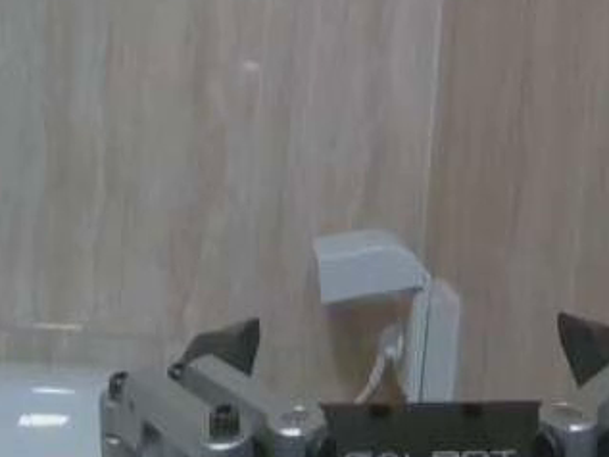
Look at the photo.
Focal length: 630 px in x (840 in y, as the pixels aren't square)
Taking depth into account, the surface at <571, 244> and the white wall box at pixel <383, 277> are 20.6cm apart.
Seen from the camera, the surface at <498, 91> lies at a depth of 60.9cm.
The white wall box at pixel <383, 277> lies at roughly 62.0cm from the camera.
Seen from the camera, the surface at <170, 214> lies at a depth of 76.4cm.
